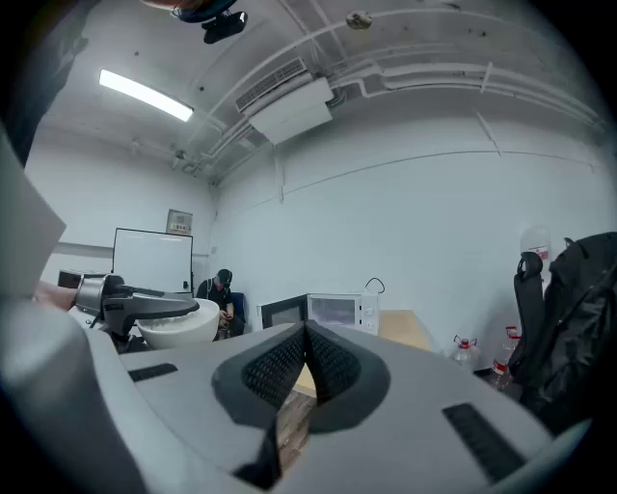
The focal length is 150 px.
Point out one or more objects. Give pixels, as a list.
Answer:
- bowl [180,325]

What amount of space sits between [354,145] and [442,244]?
1.324 metres

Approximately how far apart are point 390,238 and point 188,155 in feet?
10.330

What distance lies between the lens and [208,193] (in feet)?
8.229

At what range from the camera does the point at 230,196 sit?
239.9cm

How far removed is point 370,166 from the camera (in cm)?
127.4

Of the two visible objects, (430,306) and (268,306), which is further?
(430,306)

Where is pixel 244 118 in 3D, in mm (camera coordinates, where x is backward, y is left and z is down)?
(-1423, 827, -1655)

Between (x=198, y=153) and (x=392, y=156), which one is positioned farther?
(x=198, y=153)

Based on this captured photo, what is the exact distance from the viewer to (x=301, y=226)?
1.588 metres

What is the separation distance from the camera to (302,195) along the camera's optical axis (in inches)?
64.14

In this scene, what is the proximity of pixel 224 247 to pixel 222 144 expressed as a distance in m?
1.679

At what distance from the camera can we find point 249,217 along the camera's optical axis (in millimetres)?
2049

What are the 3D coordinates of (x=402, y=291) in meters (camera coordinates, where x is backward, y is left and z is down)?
(-1.042, -0.766, 0.369)

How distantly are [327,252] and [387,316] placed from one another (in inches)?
30.22

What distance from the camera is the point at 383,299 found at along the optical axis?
1110 millimetres

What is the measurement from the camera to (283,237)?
1686mm

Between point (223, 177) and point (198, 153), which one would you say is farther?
point (223, 177)
